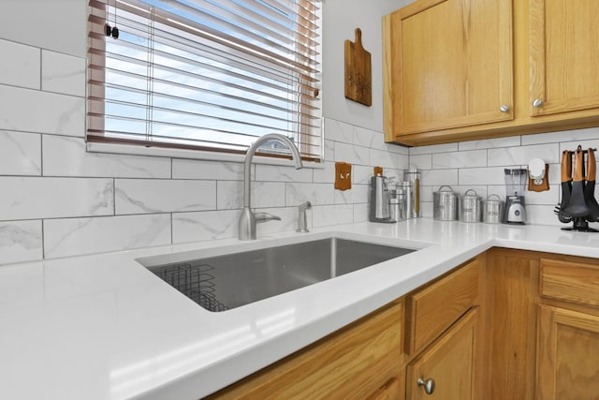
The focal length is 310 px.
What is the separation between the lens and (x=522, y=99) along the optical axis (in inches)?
54.4

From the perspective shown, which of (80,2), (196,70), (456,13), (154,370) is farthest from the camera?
(456,13)

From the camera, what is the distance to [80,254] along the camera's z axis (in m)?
0.81

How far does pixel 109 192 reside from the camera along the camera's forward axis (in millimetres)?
850

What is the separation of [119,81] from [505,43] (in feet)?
5.19

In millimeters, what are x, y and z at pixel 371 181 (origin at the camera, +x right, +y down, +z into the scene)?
(384, -100, 1664)

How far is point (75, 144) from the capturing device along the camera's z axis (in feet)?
2.62

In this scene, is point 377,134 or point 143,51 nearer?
point 143,51

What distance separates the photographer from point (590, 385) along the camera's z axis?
1.01 meters

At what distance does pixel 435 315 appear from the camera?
2.64 feet

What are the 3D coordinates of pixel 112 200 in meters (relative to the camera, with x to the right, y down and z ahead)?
(-0.51, 0.00, 0.85)

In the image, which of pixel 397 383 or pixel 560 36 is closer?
pixel 397 383

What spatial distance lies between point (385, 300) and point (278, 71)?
1.08 metres

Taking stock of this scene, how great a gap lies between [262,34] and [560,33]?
48.1 inches

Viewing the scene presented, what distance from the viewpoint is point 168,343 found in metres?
0.34

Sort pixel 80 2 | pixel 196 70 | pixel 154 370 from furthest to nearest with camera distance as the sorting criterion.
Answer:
pixel 196 70
pixel 80 2
pixel 154 370

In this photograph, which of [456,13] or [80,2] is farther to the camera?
[456,13]

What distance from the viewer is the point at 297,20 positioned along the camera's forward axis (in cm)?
141

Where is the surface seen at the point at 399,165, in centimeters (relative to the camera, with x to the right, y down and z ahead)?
(62, -22, 194)

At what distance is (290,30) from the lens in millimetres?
1341

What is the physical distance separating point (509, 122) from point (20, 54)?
176 cm

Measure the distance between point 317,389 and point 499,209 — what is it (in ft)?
5.05

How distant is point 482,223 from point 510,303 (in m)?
0.57
